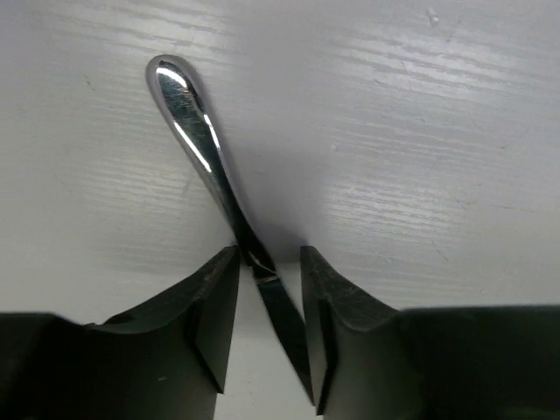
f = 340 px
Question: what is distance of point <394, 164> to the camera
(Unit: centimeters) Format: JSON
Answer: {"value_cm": 13.5}

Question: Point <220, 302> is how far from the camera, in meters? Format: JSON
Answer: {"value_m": 0.118}

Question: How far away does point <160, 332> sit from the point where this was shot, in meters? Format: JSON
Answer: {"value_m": 0.070}

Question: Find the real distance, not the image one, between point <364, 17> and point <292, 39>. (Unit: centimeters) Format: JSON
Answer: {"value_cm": 2.5}

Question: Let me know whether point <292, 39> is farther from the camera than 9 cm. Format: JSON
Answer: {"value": true}

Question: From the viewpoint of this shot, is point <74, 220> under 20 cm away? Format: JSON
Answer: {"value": true}

